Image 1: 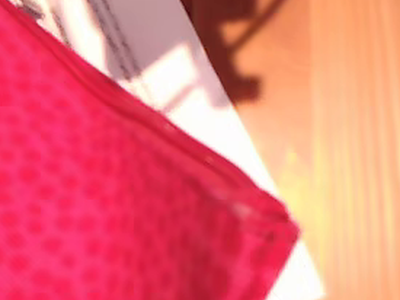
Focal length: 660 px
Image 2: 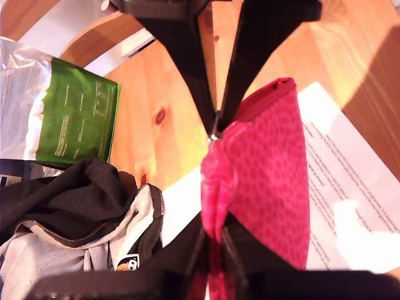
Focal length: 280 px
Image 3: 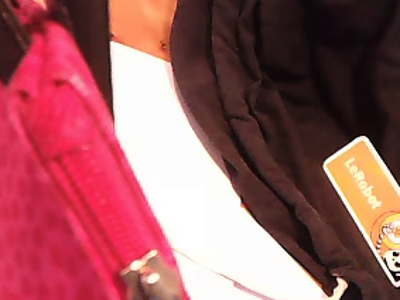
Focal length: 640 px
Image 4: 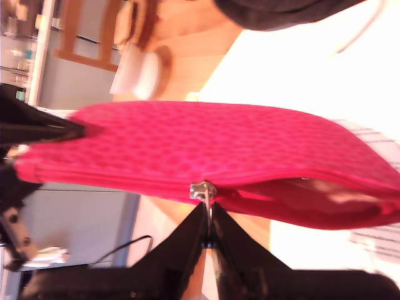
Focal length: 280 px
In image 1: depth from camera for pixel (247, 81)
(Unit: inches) About 10.4 in
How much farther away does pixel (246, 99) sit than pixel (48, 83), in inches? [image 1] About 1.6 in
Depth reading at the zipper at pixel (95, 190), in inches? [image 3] About 4.0 in
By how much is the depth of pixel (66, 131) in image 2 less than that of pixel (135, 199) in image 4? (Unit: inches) 70.9 in
